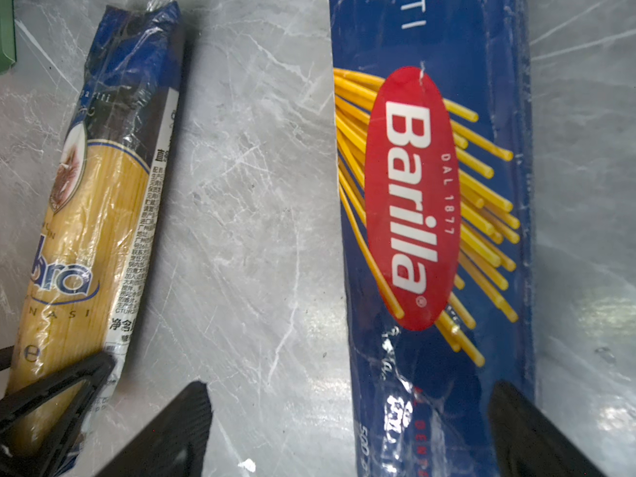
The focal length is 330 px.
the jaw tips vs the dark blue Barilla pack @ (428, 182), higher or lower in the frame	Lower.
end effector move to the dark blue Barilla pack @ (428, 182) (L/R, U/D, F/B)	3 cm right, 5 cm up, 4 cm forward.
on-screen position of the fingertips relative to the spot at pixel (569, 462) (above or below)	Above.
